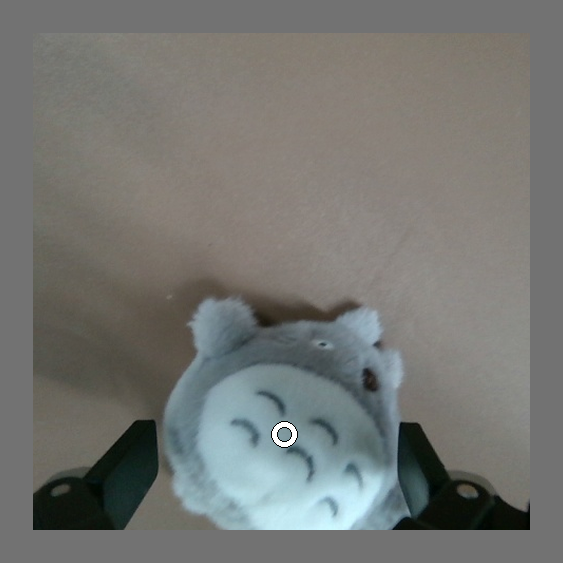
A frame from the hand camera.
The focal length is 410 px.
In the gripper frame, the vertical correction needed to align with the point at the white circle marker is 0.012m up.
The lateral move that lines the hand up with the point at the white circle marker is 0.004m to the right.
